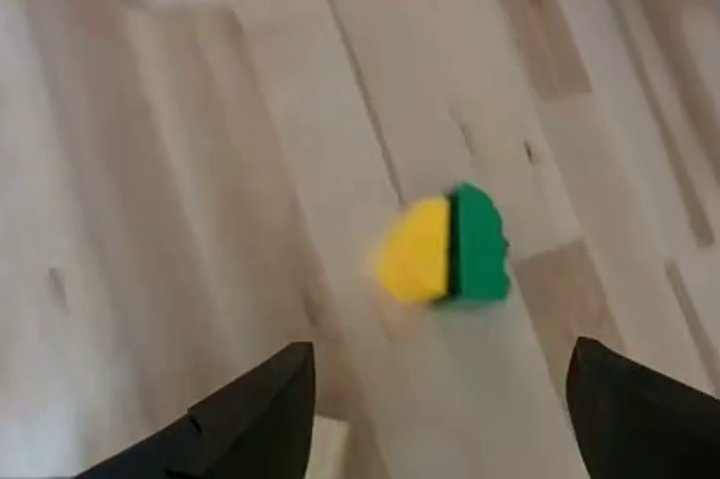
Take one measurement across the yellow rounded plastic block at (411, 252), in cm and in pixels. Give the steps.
Real span ~ 4.1 cm
Edge pixels: (409, 303), (414, 204)
Span in the image = sqrt((414 - 409)**2 + (303 - 204)**2) = 99 px
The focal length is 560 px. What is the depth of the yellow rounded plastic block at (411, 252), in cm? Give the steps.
Distance = focal length * real span / span in the image = 560 * 4.1 / 99 = 23.2 cm
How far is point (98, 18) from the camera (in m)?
0.225
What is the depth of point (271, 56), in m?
0.247
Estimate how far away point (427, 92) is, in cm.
27.1
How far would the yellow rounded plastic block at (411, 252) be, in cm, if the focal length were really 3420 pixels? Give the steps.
Distance = focal length * real span / span in the image = 3420 * 4.1 / 99 = 141.6 cm
